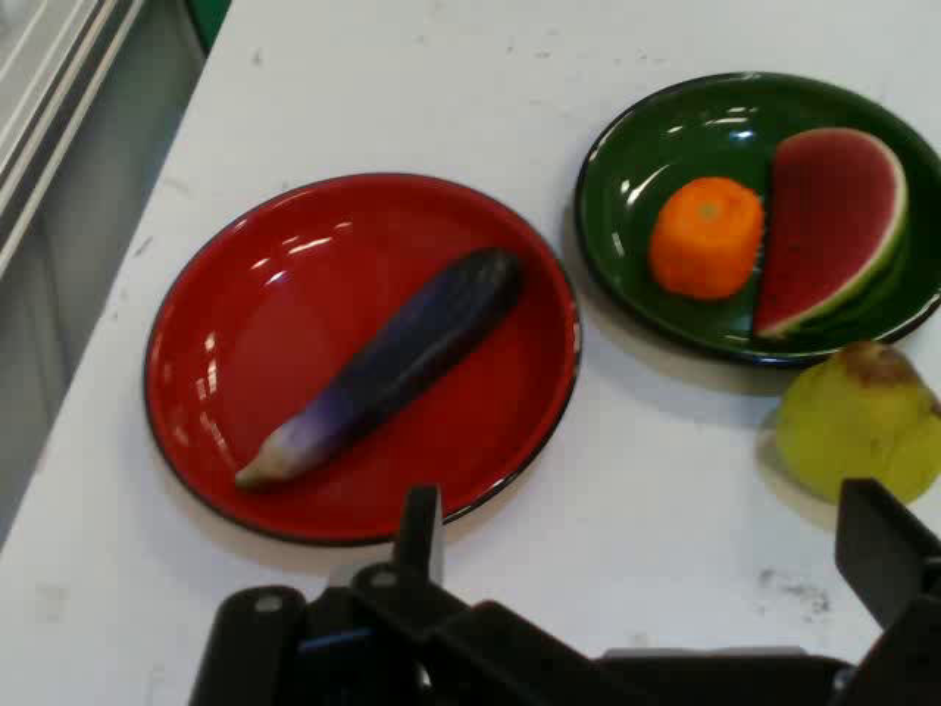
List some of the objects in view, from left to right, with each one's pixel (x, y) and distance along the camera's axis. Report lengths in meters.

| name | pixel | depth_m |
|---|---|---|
| red plate | [258, 322] | 0.549 |
| purple eggplant | [462, 303] | 0.498 |
| green plate | [732, 124] | 0.599 |
| watermelon slice | [838, 202] | 0.518 |
| yellow-green fruit | [866, 411] | 0.407 |

